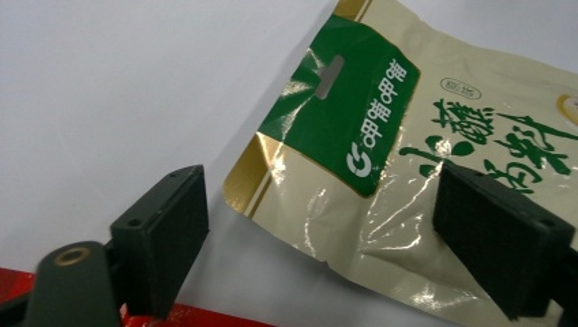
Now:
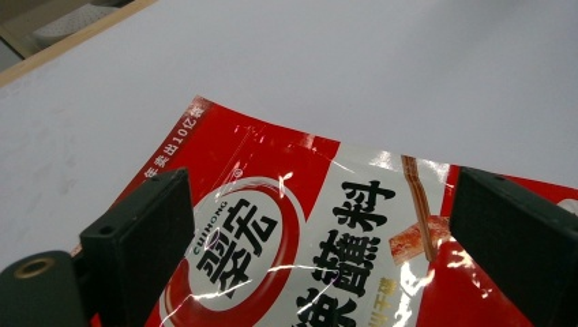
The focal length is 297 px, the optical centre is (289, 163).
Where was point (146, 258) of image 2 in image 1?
on the gripper
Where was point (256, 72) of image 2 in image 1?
[118, 145]
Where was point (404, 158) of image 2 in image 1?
out of view
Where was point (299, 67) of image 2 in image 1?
[200, 131]
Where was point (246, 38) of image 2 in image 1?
[87, 58]
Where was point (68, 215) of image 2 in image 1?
out of view
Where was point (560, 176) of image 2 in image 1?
out of view
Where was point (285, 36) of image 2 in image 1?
[165, 54]
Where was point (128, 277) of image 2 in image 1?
on the gripper
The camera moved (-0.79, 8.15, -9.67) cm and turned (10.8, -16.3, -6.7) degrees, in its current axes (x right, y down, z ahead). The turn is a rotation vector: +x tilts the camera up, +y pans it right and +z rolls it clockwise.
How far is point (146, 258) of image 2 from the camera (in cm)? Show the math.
Match in image 1: it moves with the camera, so can't triangulate
Estimated depth: about 6.8 cm
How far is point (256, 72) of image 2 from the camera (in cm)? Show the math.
Match in image 1: (118, 145)
Lens distortion: small
With the camera's turn undone = (118, 145) rotated by (-10.8, 16.3, 6.7) degrees = (217, 187)
Parallax in y = 187 - 72 = 115 px
Pixels from centre = 187 - 163 = 24 px
Depth = (focal length * move down - pixels from centre * move ahead) / parallax = (297 * 8.15 - 24 * (-9.67)) / 115 = (2420.55 - (-232.08)) / 115 = 2652.63 / 115 = 23.1 cm
